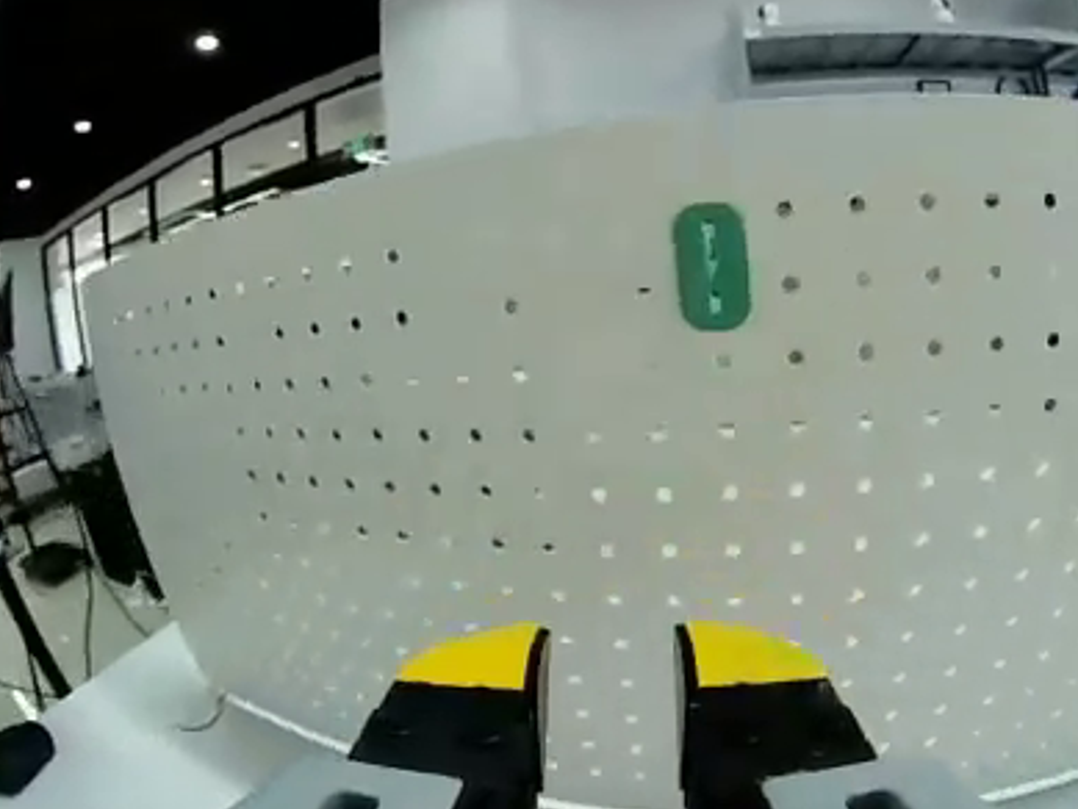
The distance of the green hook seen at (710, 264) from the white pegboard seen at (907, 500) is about 11.8 centimeters.
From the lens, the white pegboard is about 20.0 centimeters away.
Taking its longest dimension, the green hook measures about 4.6 centimeters.
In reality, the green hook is 2.5 centimeters wide.
